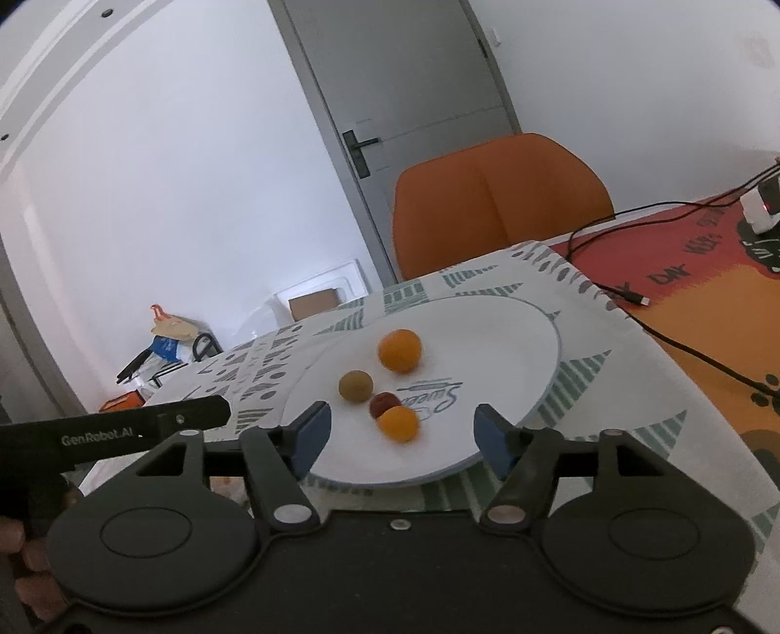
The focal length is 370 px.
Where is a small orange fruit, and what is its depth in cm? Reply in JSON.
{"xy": [399, 350], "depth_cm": 29.4}
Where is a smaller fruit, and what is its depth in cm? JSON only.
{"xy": [356, 386], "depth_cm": 28.7}
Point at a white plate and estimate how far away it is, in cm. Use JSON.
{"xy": [488, 348], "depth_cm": 28.3}
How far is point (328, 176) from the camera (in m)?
1.584
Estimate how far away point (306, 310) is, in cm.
178.5
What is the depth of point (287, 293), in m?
1.799
